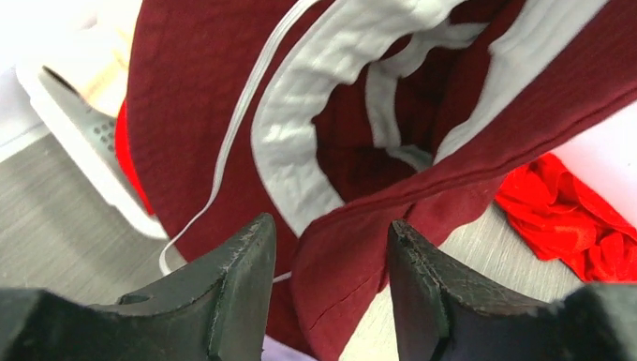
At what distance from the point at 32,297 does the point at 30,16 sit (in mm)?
495

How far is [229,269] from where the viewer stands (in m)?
0.093

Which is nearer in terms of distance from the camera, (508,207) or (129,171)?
(129,171)

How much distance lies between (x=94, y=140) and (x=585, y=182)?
711 mm

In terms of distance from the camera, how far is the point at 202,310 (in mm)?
68

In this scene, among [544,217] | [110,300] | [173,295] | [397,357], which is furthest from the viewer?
[544,217]

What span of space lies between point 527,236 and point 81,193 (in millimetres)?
610

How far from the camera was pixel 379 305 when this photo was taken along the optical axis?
19.68 inches

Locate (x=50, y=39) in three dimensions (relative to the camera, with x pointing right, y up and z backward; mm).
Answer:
(-293, 154, -449)

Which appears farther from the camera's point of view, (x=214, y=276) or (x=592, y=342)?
(x=214, y=276)

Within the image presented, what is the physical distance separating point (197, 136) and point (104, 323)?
113 millimetres

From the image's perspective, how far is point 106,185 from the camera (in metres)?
0.377

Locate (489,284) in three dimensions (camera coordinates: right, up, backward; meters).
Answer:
(0.035, -0.021, -0.081)

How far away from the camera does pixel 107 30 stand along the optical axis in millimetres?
439

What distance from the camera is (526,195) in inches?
23.74

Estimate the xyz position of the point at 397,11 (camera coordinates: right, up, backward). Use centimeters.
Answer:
(2.3, 4.9, -11.5)

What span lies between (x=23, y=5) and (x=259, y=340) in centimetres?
45.1

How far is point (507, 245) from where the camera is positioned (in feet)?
1.985

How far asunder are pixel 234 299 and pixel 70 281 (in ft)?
1.363

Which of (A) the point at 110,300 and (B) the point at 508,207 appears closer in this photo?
(A) the point at 110,300

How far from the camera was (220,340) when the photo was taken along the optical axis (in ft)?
0.251

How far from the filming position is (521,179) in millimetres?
614

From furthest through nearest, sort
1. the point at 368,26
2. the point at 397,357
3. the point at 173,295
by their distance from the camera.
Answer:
the point at 397,357 > the point at 368,26 > the point at 173,295
